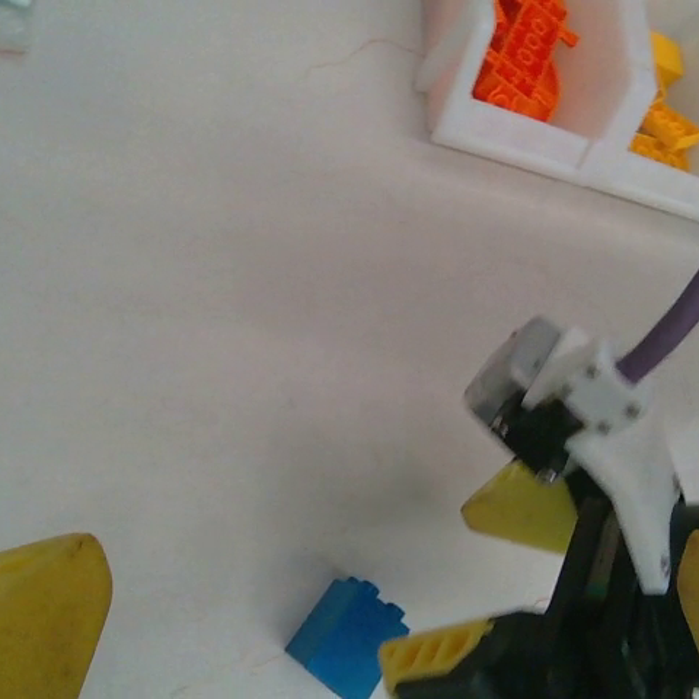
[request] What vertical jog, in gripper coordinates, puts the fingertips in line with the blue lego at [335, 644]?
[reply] The up/down move of the end effector in its own frame that lines it up with the blue lego at [335, 644] is 14.0 cm down.
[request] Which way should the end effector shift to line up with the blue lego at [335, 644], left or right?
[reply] From the hand's current position, the blue lego at [335, 644] is to the left.
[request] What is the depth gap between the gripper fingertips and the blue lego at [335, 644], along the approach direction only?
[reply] Projected onto the approach axis, the distance from the fingertips to the blue lego at [335, 644] comes to 9.0 cm.
